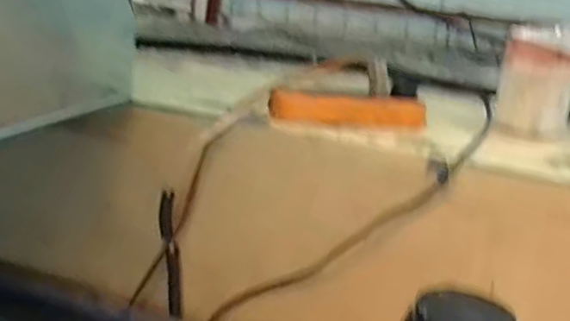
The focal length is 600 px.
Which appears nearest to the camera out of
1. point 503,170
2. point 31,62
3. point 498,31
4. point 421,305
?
point 421,305

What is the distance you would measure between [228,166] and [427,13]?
1.27 m

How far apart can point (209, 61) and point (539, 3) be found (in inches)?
45.20

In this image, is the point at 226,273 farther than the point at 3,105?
No

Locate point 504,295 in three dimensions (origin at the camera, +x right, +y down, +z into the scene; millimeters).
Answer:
(239, 147, 657)

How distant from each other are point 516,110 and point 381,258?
259mm

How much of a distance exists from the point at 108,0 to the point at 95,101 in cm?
11.3

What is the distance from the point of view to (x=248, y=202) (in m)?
0.73

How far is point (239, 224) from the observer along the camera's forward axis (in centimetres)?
74.6

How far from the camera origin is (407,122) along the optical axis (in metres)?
0.74

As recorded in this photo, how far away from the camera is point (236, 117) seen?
0.70m

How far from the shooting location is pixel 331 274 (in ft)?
2.36

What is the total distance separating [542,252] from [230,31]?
1558 millimetres

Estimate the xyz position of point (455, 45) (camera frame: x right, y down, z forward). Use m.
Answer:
(0.506, -0.342, 1.790)

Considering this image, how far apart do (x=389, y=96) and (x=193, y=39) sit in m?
0.57

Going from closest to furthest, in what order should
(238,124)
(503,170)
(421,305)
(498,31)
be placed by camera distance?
(421,305), (503,170), (238,124), (498,31)

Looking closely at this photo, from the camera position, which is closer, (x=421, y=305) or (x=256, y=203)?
(x=421, y=305)

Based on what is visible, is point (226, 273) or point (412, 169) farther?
point (226, 273)

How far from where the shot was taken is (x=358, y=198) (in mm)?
695

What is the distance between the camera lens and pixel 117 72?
695 millimetres

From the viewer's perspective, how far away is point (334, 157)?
0.69 meters

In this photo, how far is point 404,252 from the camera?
0.67 meters

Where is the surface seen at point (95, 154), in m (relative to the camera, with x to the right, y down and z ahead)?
(-0.283, -0.010, 0.896)
